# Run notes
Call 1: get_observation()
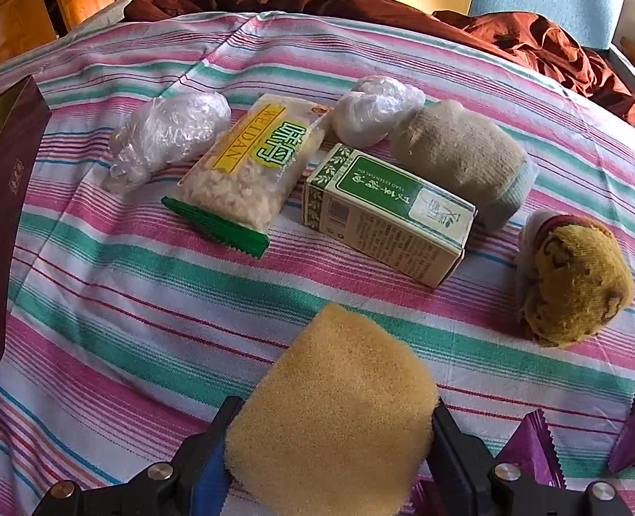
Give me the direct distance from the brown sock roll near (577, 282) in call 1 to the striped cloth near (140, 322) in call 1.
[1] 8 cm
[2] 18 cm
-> [2]
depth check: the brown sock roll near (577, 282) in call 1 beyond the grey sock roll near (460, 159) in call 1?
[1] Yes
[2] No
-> [2]
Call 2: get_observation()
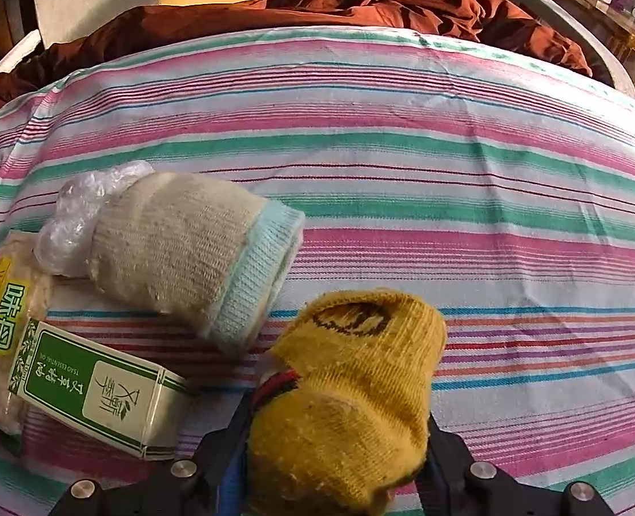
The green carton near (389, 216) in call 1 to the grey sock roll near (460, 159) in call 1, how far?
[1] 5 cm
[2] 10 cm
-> [1]
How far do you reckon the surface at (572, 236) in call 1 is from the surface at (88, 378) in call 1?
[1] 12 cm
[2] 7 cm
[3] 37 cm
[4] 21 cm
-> [4]
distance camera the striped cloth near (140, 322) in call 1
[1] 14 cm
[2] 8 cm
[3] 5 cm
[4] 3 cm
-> [1]
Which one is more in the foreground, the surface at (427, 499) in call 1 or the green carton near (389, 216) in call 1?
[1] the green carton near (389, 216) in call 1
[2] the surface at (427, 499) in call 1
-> [2]
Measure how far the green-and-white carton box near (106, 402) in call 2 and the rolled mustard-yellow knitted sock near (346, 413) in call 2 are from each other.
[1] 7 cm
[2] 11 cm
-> [1]
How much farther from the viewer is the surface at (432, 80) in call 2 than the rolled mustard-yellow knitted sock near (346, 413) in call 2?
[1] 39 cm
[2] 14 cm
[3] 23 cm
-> [2]
